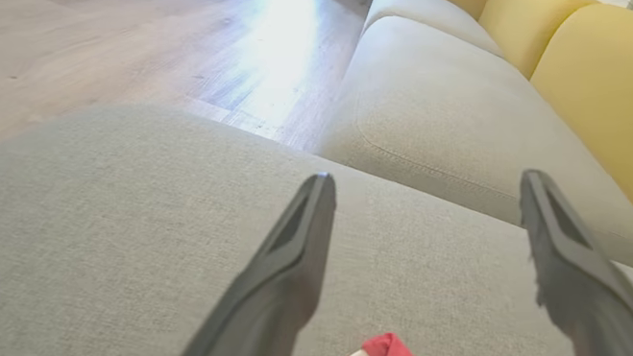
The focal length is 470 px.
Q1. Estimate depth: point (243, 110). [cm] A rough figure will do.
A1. Roughly 139 centimetres.

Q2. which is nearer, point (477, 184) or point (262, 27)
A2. Point (477, 184).

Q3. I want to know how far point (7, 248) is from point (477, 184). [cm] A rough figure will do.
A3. Roughly 52 centimetres.

